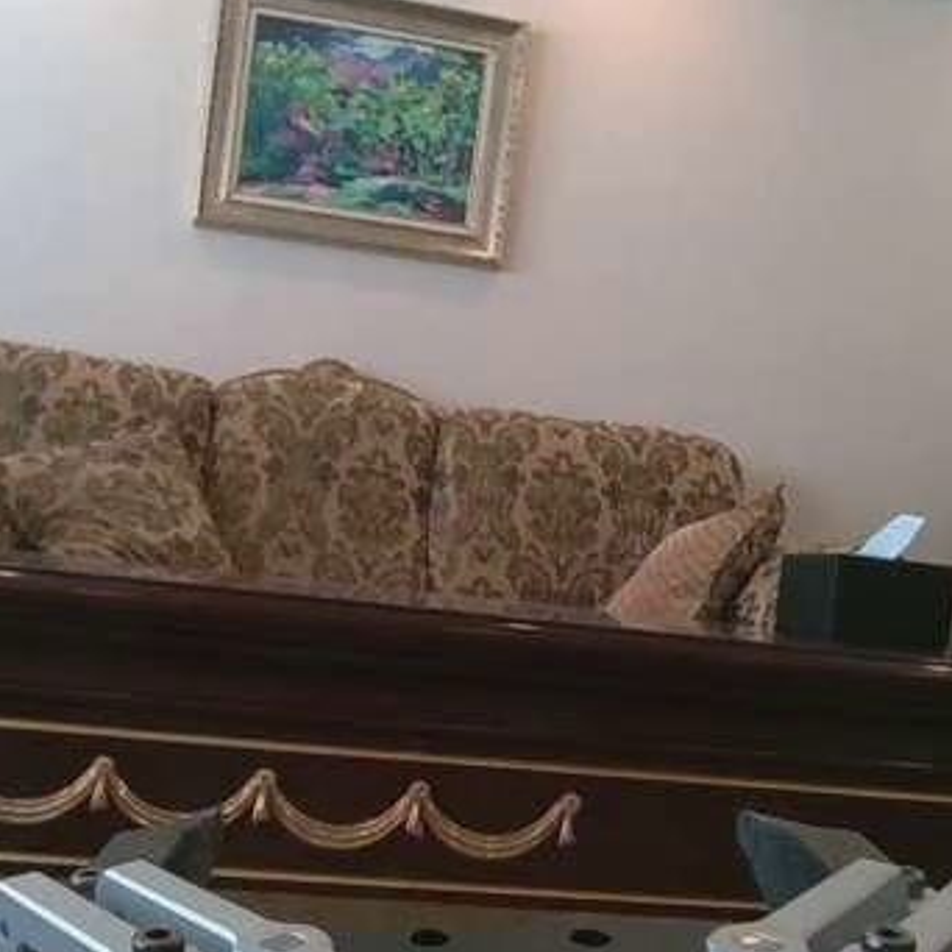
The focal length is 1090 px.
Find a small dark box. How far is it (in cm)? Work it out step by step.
Location: (842, 597)
Opposite edges: (781, 593), (950, 611)
Apparent size = sqrt((950 - 781)^2 + (611 - 593)^2) = 170 px
Real size ≈ 15.8 cm
Depth = focal length * real size / apparent size = 1090 * 15.8 / 170 = 101.3 cm
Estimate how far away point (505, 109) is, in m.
2.913
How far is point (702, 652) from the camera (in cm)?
76.3
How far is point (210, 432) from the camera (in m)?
2.574
